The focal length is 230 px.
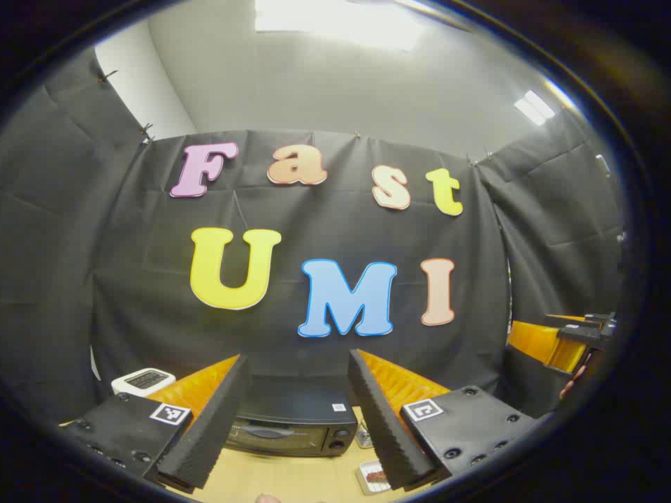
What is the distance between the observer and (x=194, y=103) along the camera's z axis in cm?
145.7

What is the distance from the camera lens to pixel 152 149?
793 mm

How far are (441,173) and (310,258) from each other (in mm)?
848

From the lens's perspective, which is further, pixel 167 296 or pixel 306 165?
pixel 306 165

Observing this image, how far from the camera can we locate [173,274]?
0.68 meters

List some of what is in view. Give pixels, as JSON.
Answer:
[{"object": "food", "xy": [373, 476]}, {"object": "black electric oven", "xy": [293, 426]}]

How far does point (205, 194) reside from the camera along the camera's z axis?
0.80 meters

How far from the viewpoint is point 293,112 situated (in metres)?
1.80

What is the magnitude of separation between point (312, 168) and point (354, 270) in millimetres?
519

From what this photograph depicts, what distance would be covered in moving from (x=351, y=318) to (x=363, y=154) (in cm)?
81.5

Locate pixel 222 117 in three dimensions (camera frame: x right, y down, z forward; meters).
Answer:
(-1.107, -1.651, 1.749)

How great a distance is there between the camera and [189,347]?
63.3cm

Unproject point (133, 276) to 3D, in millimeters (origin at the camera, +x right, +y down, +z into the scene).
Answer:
(-815, 118, 629)

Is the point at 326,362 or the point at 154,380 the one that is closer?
the point at 154,380

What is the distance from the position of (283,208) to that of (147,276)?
2.114ft

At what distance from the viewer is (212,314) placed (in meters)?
0.68

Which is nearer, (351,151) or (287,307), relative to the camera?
(287,307)

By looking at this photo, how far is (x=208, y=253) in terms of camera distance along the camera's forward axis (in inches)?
28.69
